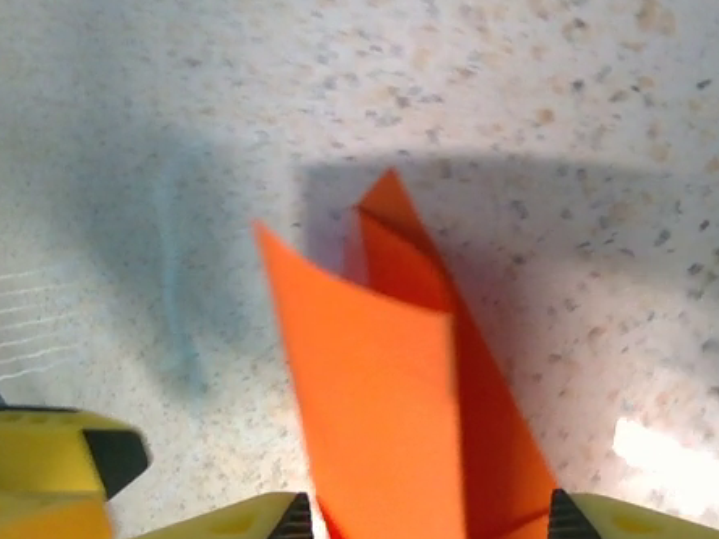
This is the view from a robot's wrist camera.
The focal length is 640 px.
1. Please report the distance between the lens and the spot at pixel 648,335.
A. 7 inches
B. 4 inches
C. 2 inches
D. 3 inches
B
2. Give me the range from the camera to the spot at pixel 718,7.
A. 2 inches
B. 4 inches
B
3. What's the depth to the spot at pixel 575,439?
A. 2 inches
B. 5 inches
B
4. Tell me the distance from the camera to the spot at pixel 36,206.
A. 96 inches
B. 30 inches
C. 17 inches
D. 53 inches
C
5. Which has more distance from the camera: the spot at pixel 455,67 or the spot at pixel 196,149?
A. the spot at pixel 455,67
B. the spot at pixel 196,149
B
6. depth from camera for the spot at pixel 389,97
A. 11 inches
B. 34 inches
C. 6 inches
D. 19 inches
C
